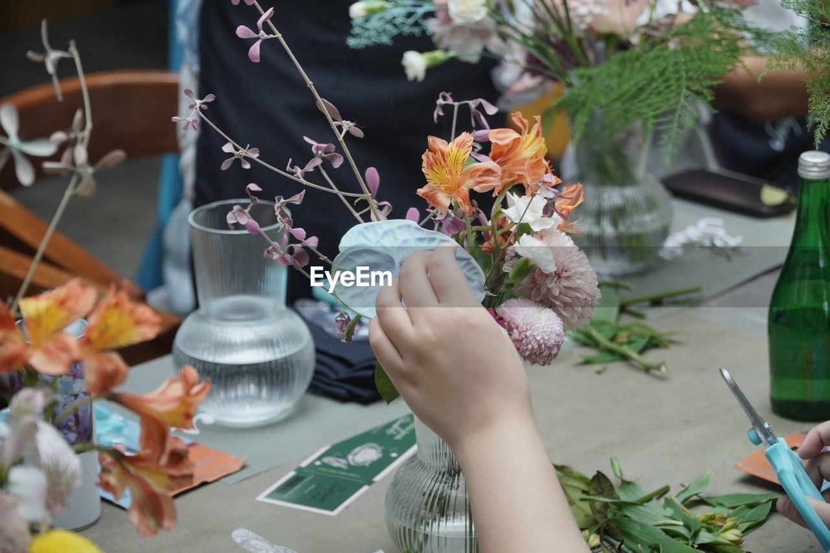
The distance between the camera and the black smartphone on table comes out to 163.1 centimetres.
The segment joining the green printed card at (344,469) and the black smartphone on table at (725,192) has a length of 74.5 centimetres.
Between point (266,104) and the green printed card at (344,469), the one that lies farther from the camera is point (266,104).
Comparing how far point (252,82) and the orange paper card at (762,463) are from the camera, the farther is point (252,82).
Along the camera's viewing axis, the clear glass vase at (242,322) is 113.0 centimetres out.
